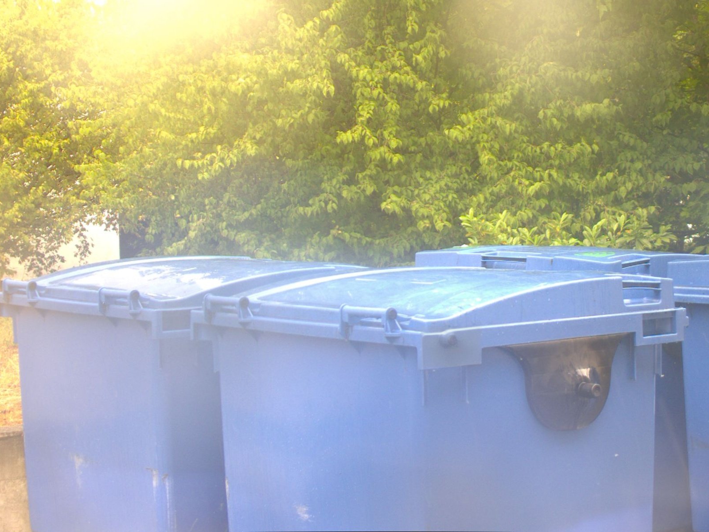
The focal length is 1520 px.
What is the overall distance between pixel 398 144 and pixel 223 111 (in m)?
1.49

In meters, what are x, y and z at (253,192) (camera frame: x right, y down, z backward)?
(-0.73, -0.53, -10.98)

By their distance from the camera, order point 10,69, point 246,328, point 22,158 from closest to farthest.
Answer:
point 246,328
point 10,69
point 22,158

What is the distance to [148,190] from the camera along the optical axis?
40.7ft

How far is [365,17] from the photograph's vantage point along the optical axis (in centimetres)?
1086

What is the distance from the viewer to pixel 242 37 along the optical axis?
11.0 m

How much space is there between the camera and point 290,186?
1146cm

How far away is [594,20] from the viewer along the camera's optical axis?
10.5 meters

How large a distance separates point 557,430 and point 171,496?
4.97 ft

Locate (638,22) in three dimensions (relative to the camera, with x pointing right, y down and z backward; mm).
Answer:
(1917, -1632, -10228)

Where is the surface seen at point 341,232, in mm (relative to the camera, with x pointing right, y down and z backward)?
(-99, -252, -11373)

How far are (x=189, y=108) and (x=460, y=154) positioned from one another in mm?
2421

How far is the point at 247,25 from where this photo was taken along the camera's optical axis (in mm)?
10857

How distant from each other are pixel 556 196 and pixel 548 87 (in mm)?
795

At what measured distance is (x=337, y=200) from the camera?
1009 cm

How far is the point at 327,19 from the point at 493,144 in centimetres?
149

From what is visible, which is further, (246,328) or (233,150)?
(233,150)

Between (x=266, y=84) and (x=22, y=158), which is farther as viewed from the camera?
(x=22, y=158)

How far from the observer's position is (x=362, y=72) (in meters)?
9.62

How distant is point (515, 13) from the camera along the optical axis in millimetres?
12405

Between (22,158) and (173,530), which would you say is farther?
(22,158)

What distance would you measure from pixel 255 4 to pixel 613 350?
6840mm

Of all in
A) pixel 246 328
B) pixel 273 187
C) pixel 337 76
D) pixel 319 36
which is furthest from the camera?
pixel 273 187
